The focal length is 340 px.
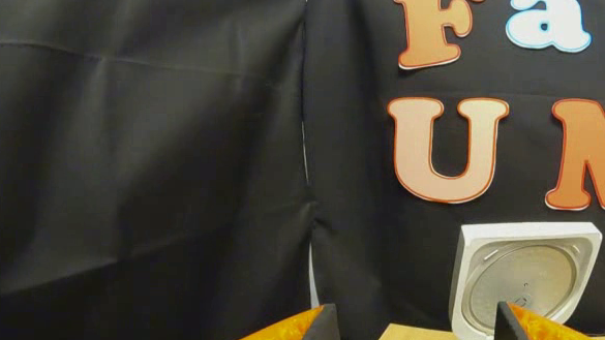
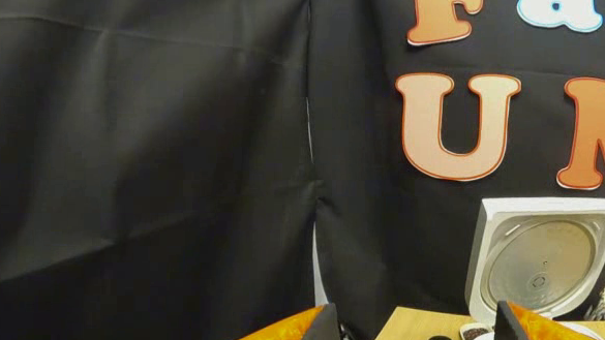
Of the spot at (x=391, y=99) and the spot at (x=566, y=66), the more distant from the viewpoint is the spot at (x=391, y=99).
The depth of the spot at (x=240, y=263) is 30.4 inches.
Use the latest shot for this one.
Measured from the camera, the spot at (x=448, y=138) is 30.7 inches away.
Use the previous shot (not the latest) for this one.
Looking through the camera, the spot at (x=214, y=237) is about 29.4 inches away.
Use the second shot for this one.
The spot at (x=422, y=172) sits 33.0 inches from the camera.
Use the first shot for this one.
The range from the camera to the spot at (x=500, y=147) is 27.9 inches.
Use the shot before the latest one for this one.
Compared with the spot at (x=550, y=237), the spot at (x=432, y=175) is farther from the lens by 18.6 inches.
